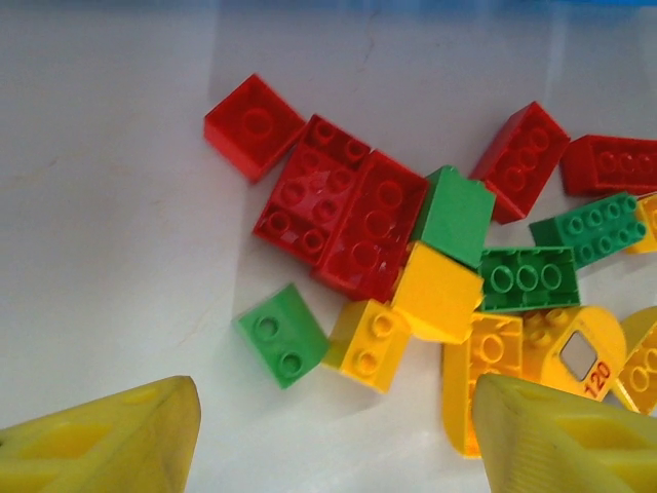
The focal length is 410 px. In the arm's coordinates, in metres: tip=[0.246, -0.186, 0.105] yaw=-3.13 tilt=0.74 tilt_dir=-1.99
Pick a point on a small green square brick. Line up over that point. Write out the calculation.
Small green square brick: pixel (279, 335)
Going straight down, the gripper lands at: (278, 372)
Error right in the image: about 0.000 m
Error up in the image: about 0.013 m
Image right, in the arm's axes = (cos(yaw), sin(yaw)) = (cos(-3.13), sin(-3.13)) = (-1.000, -0.012)
Image up, in the arm's axes = (-sin(yaw), cos(yaw)) = (0.012, -1.000)
Move = error right * image right + error up * image up = 0.000 * (-1.000, -0.012) + 0.013 * (0.012, -1.000) = (0.000, -0.013) m
New position = tip + move = (0.246, -0.186) + (0.000, -0.013) = (0.246, -0.199) m
Length of the move = sqrt(0.000^2 + (-0.013)^2) = 0.013 m
Already lined up (within 0.02 m)? 0.013 < 0.02, so yes
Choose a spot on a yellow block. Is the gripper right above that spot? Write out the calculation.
Yellow block: pixel (436, 292)
Going straight down, the gripper lands at: (278, 372)
Error right in the image: about 0.068 m
Error up in the image: about 0.030 m
Image right, in the arm's axes = (cos(yaw), sin(yaw)) = (cos(-3.13), sin(-3.13)) = (-1.000, -0.012)
Image up, in the arm's axes = (-sin(yaw), cos(yaw)) = (0.012, -1.000)
Move = error right * image right + error up * image up = 0.068 * (-1.000, -0.012) + 0.030 * (0.012, -1.000) = (-0.068, -0.031) m
New position = tip + move = (0.246, -0.186) + (-0.068, -0.031) = (0.178, -0.217) m
Length of the move = sqrt((-0.068)^2 + (-0.031)^2) = 0.075 m
Lined up (within 0.02 m)? 0.075 >= 0.02, so no
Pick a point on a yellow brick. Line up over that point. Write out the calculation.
Yellow brick: pixel (368, 345)
Going straight down, the gripper lands at: (278, 372)
Error right in the image: about 0.036 m
Error up in the image: about 0.009 m
Image right, in the arm's axes = (cos(yaw), sin(yaw)) = (cos(-3.13), sin(-3.13)) = (-1.000, -0.012)
Image up, in the arm's axes = (-sin(yaw), cos(yaw)) = (0.012, -1.000)
Move = error right * image right + error up * image up = 0.036 * (-1.000, -0.012) + 0.009 * (0.012, -1.000) = (-0.036, -0.009) m
New position = tip + move = (0.246, -0.186) + (-0.036, -0.009) = (0.210, -0.195) m
Length of the move = sqrt((-0.036)^2 + (-0.009)^2) = 0.037 m
Already lined up (within 0.02 m)? 0.037 >= 0.02, so no
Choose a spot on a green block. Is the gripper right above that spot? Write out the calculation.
Green block: pixel (455, 216)
Going straight down, the gripper lands at: (278, 372)
Error right in the image: about 0.080 m
Error up in the image: about 0.065 m
Image right, in the arm's axes = (cos(yaw), sin(yaw)) = (cos(-3.13), sin(-3.13)) = (-1.000, -0.012)
Image up, in the arm's axes = (-sin(yaw), cos(yaw)) = (0.012, -1.000)
Move = error right * image right + error up * image up = 0.080 * (-1.000, -0.012) + 0.065 * (0.012, -1.000) = (-0.079, -0.066) m
New position = tip + move = (0.246, -0.186) + (-0.079, -0.066) = (0.167, -0.252) m
Length of the move = sqrt((-0.079)^2 + (-0.066)^2) = 0.103 m
Lined up (within 0.02 m)? 0.103 >= 0.02, so no
